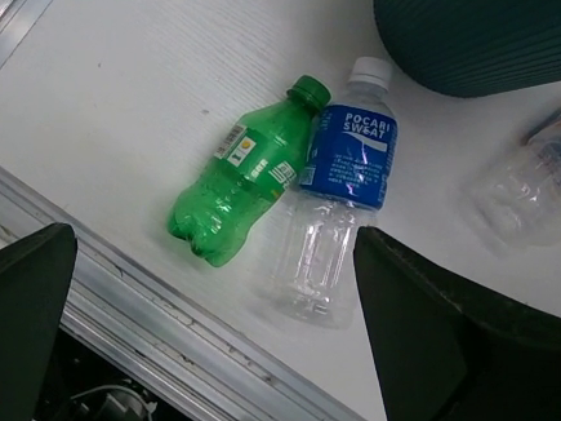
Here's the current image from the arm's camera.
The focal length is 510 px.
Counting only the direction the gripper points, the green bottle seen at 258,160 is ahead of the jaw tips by 16.0 centimetres.
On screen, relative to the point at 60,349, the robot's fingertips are higher.
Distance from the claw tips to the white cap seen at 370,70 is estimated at 28.7 centimetres.
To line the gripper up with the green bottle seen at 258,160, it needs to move 2.5 centimetres right.
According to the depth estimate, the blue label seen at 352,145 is 37.2 centimetres from the camera.
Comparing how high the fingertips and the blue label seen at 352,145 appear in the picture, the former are lower.
